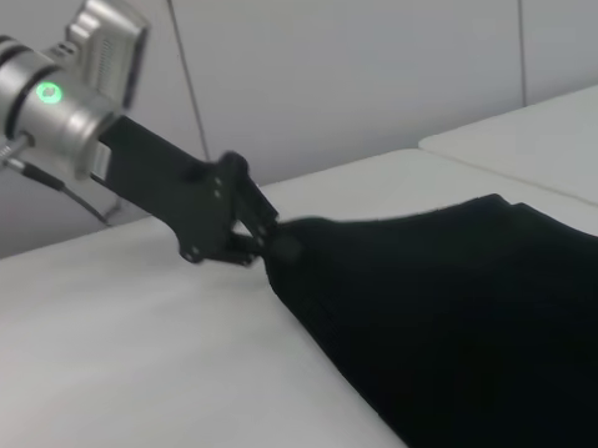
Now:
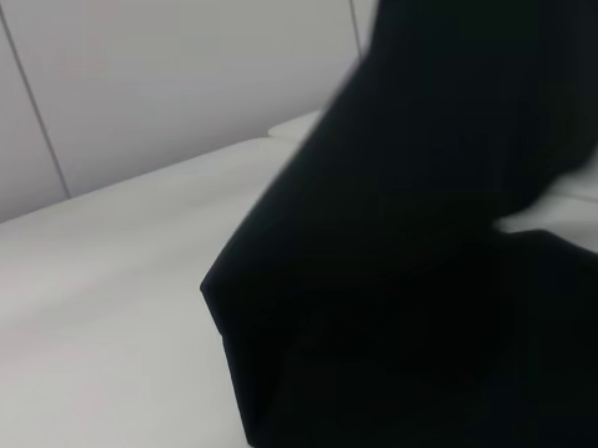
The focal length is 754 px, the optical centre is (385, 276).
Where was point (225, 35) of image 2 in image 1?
[385, 41]
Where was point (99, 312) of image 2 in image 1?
[237, 331]
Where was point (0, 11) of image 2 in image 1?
[171, 7]
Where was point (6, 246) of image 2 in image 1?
[155, 243]
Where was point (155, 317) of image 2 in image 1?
[292, 346]
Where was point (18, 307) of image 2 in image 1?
[160, 314]
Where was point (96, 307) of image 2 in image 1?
[235, 325]
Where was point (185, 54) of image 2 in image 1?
[343, 58]
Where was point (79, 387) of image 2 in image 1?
[211, 418]
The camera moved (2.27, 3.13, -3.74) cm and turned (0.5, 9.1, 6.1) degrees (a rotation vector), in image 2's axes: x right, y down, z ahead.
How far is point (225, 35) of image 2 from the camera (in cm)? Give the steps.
Match in image 1: (385, 41)
Lens distortion: small
With the camera's turn undone = (385, 41) rotated by (-0.5, -9.1, -6.1) degrees = (239, 52)
Parallax in y = 52 - 35 = 17 px
Pixels from centre = 52 - 276 = -224 px
Depth = (focal length · move down - pixels from centre · move ahead) / parallax = (754 · 3.13 - (-224) · (-3.74)) / 17 = (2360.02 - 837.76) / 17 = 1522.26 / 17 = 89.5 cm
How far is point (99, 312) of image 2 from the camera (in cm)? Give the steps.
Match in image 1: (237, 331)
Lens distortion: small
With the camera's turn undone = (237, 331) rotated by (-0.5, -9.1, -6.1) degrees = (115, 363)
Parallax in y = 363 - 312 = 51 px
Pixels from centre = 363 - 276 = 87 px
Depth = (focal length · move down - pixels from centre · move ahead) / parallax = (754 · 3.13 - 87 · (-3.74)) / 51 = (2360.02 - (-325.38)) / 51 = 2685.4 / 51 = 52.7 cm
